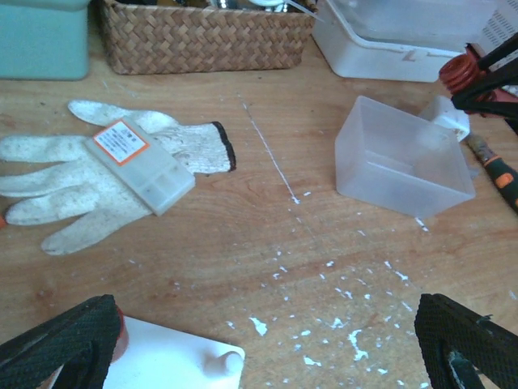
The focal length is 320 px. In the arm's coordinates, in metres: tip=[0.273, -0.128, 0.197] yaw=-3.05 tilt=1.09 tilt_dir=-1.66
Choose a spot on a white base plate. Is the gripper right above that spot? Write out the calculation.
White base plate: at (163, 358)
Going straight down, the gripper lands at: (193, 372)
Error right in the picture ≈ -0.022 m
Error up in the picture ≈ 0.008 m
Picture right, in the arm's axes = (cos(yaw), sin(yaw)) = (cos(-3.05), sin(-3.05)) = (-0.996, -0.091)
Picture up, in the arm's axes = (-sin(yaw), cos(yaw)) = (0.091, -0.996)
Move = error right × picture right + error up × picture up = -0.022 × (-0.996, -0.091) + 0.008 × (0.091, -0.996) = (0.023, -0.006) m
Goal = tip + move = (0.273, -0.128) + (0.023, -0.006) = (0.296, -0.134) m
Length of the move = √(0.023² + (-0.006)²) = 0.024 m
Lined up (within 0.02 m)? 0.024 ≥ 0.02, so no
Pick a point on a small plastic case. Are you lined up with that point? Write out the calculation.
Small plastic case: at (123, 146)
Going straight down, the gripper lands at: (193, 372)
Error right in the picture ≈ -0.091 m
Error up in the picture ≈ 0.181 m
Picture right, in the arm's axes = (cos(yaw), sin(yaw)) = (cos(-3.05), sin(-3.05)) = (-0.996, -0.091)
Picture up, in the arm's axes = (-sin(yaw), cos(yaw)) = (0.091, -0.996)
Move = error right × picture right + error up × picture up = -0.091 × (-0.996, -0.091) + 0.181 × (0.091, -0.996) = (0.107, -0.172) m
Goal = tip + move = (0.273, -0.128) + (0.107, -0.172) = (0.380, -0.300) m
Length of the move = √(0.107² + (-0.172)²) = 0.203 m
Lined up (within 0.02 m)? 0.203 ≥ 0.02, so no
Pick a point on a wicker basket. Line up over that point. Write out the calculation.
Wicker basket: at (148, 40)
Going straight down, the gripper lands at: (193, 372)
Error right in the picture ≈ -0.097 m
Error up in the picture ≈ 0.309 m
Picture right, in the arm's axes = (cos(yaw), sin(yaw)) = (cos(-3.05), sin(-3.05)) = (-0.996, -0.091)
Picture up, in the arm's axes = (-sin(yaw), cos(yaw)) = (0.091, -0.996)
Move = error right × picture right + error up × picture up = -0.097 × (-0.996, -0.091) + 0.309 × (0.091, -0.996) = (0.125, -0.299) m
Goal = tip + move = (0.273, -0.128) + (0.125, -0.299) = (0.398, -0.427) m
Length of the move = √(0.125² + (-0.299)²) = 0.324 m
Lined up before moving (within 0.02 m)? 0.324 ≥ 0.02, so no
